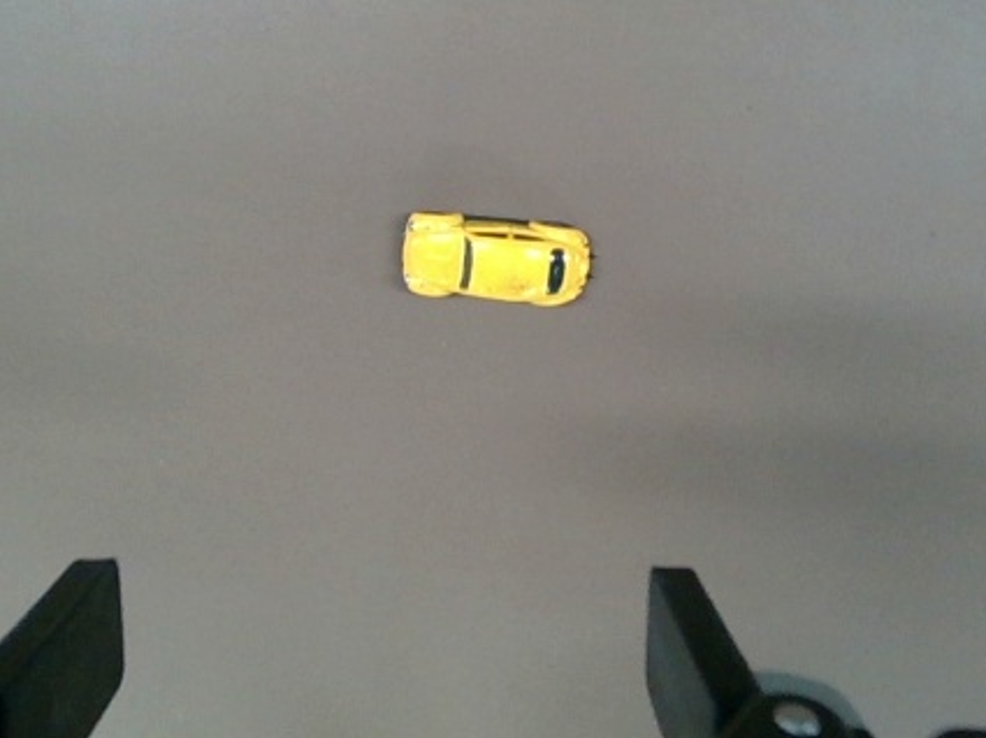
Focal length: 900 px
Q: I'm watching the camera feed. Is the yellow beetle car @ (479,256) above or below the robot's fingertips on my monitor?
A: Above
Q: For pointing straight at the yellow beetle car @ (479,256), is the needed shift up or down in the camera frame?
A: Up
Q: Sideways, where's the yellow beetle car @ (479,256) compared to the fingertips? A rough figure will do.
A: Right: 29 mm
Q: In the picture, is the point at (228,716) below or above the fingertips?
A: Below
